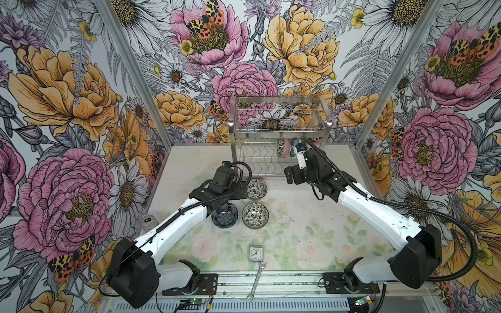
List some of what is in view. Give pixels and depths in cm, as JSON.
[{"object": "aluminium base rail", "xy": [228, 293], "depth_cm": 74.3}, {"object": "small square white clock", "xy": [256, 251], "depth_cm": 81.4}, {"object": "silver metal wrench", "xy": [261, 267], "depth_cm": 79.0}]
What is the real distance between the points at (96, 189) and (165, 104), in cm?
53.5
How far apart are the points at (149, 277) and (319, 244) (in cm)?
67.5
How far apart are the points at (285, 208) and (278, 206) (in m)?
0.036
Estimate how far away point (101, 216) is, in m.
0.716
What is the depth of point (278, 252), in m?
0.832
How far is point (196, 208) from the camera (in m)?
0.527
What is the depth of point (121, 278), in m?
0.420
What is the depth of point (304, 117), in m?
1.131
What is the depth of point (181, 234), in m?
0.497
